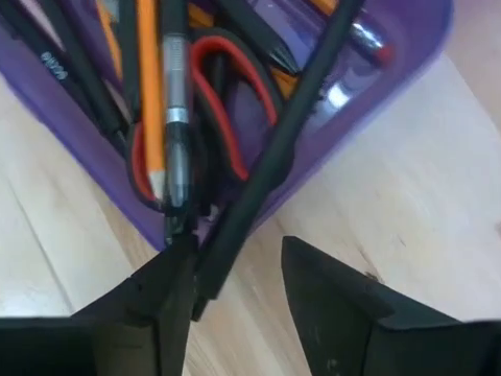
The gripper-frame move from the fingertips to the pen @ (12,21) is 11.5 cm to the left, 7.7 cm up and 10.5 cm forward.
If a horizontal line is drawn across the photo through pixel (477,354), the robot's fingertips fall above it.
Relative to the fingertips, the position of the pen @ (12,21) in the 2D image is higher.
